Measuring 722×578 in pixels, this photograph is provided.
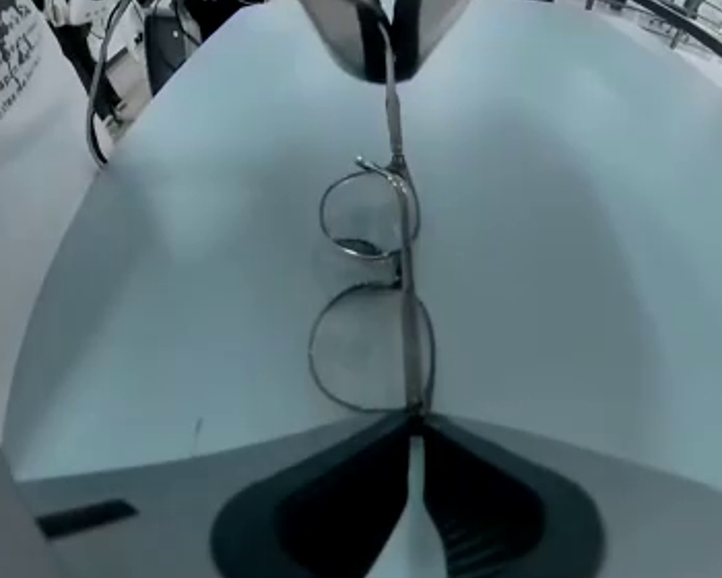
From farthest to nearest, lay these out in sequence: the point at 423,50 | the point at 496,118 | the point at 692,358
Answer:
the point at 496,118 → the point at 692,358 → the point at 423,50

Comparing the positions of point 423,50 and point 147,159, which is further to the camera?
point 147,159

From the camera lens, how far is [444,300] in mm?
147

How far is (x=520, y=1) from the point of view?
1.306 ft

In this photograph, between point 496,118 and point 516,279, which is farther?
point 496,118

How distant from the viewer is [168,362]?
0.500 ft

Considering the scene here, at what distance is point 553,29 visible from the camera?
1.036 ft

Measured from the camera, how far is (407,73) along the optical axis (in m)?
0.082

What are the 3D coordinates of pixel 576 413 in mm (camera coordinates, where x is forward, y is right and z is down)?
(113, 93, 58)

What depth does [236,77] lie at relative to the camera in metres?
0.285

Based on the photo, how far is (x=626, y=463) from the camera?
0.105 meters

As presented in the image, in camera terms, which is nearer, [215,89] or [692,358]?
[692,358]

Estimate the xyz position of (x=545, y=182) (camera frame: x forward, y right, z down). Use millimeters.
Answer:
(174, 120, -70)

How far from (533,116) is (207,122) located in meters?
0.280

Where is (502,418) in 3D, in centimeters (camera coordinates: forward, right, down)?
(11.9, 5.8, 5.6)

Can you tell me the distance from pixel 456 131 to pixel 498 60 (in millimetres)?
157

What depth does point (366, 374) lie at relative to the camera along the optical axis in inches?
5.35

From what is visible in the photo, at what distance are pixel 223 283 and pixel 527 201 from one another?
0.182 meters

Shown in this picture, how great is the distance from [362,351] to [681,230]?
228 millimetres

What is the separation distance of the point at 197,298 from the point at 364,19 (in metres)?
0.152

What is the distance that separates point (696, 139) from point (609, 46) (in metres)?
0.242

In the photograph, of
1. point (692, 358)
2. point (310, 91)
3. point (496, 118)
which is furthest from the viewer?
point (310, 91)

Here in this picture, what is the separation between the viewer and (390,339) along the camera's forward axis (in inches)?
5.57
